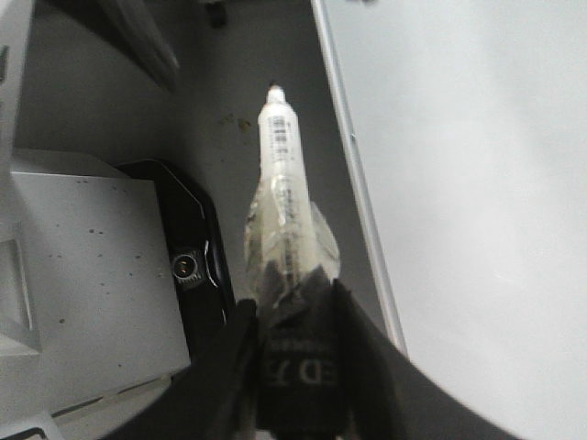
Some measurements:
For this photo, is the surface at <426, 77> or the black bracket located at <197, 257> closer to the camera?
surface at <426, 77>
depth from camera for the surface at <243, 115>
(Unit: inches)
45.1
Checking: how far is the surface at <435, 307> from my camera right now? (Unit: inches)
14.9
